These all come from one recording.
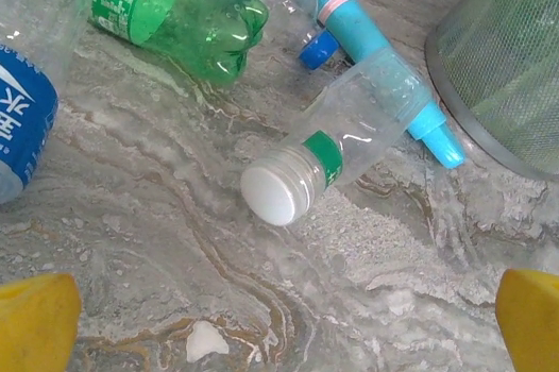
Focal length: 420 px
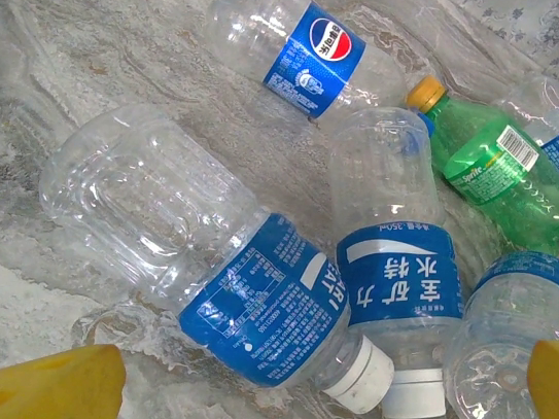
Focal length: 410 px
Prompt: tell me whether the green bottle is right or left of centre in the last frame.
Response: right

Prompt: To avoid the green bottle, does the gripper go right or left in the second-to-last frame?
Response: right

